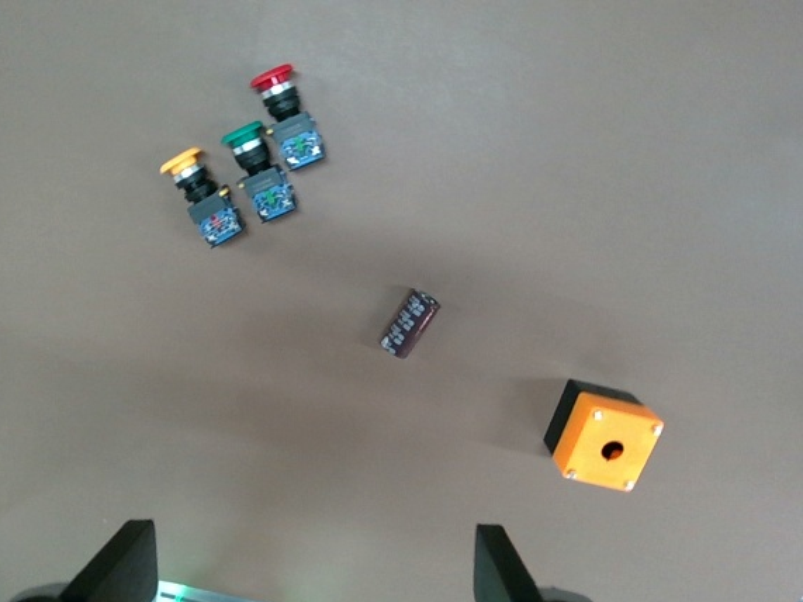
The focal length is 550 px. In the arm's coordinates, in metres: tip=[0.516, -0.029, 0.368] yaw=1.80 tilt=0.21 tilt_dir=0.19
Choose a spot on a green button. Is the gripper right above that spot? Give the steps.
Green button: pixel (243, 137)
Spot straight below the gripper: (343, 276)
Error right in the picture ≈ -0.079 m
Error up in the picture ≈ 0.123 m
Picture right, in the arm's axes = (cos(yaw), sin(yaw)) = (cos(1.80), sin(1.80)) = (-0.227, 0.974)
Picture up, in the arm's axes = (-sin(yaw), cos(yaw)) = (-0.974, -0.227)
Move = error right × picture right + error up × picture up = -0.079 × (-0.227, 0.974) + 0.123 × (-0.974, -0.227) = (-0.102, -0.105) m
New position = tip + move = (0.516, -0.029) + (-0.102, -0.105) = (0.414, -0.134) m
Distance to move = √((-0.102)² + (-0.105)²) = 0.146 m
Lined up (within 0.02 m)? 0.146 ≥ 0.02, so no
